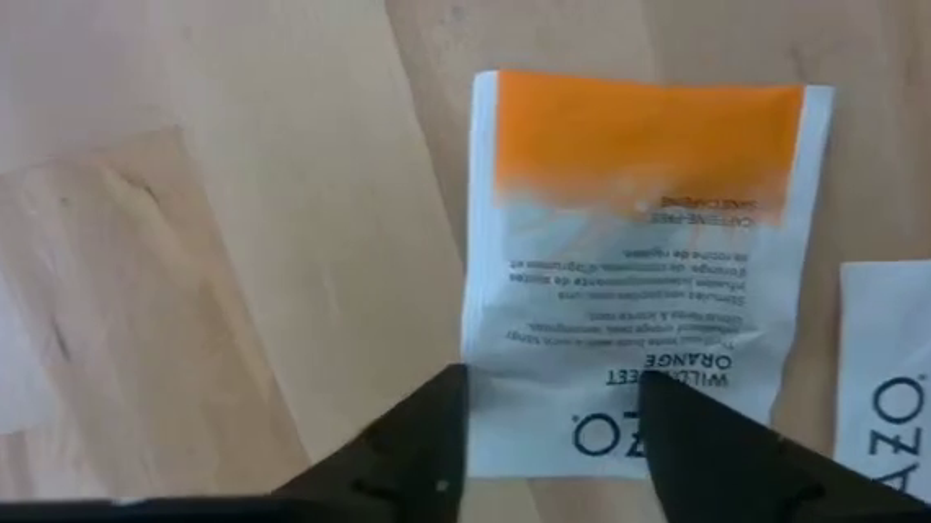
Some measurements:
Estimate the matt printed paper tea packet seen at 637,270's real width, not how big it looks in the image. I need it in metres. 0.066 metres
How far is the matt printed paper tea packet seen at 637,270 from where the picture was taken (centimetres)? 10.1 centimetres
